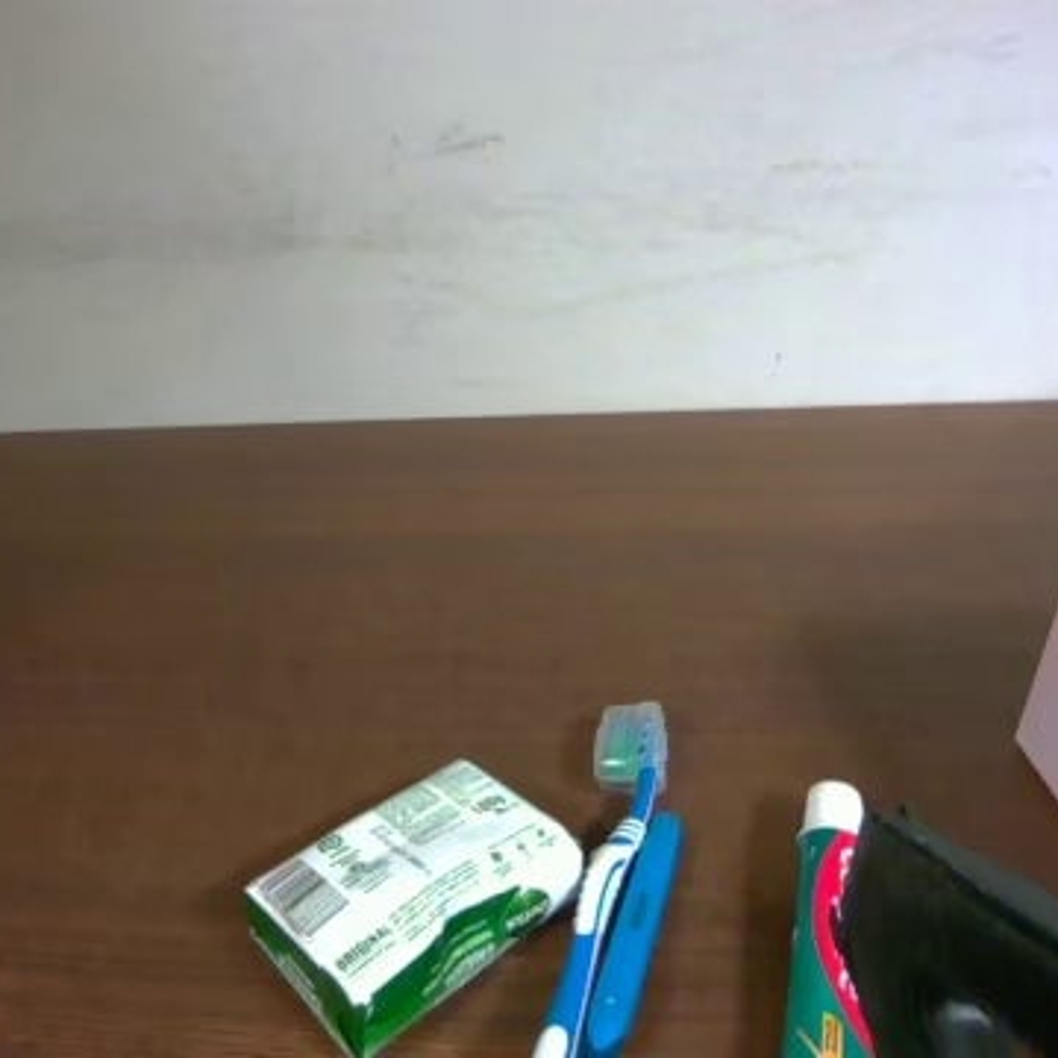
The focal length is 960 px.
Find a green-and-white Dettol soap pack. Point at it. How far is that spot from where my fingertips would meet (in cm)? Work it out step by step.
Where the fingertips would meet: at (382, 868), depth: about 9.5 cm
Green-and-white Dettol soap pack: at (404, 900), depth: about 25.8 cm
Forward = object depth - fingertip depth = 25.8 - 9.5 = 16.3 cm
Right of the fingertips: about 0.4 cm
Down from the fingertips: about 6.6 cm
Straight-line distance = sqrt(forward^2 + right^2 + down^2) = sqrt(16.3^2 + 0.4^2 + 6.6^2) = 17.6 cm
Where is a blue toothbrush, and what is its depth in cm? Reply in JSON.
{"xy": [633, 736], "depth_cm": 33.3}
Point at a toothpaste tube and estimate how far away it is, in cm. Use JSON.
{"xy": [821, 1012], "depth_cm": 23.8}
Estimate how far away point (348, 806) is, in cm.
33.7
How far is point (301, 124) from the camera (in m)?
0.557
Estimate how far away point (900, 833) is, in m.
0.086
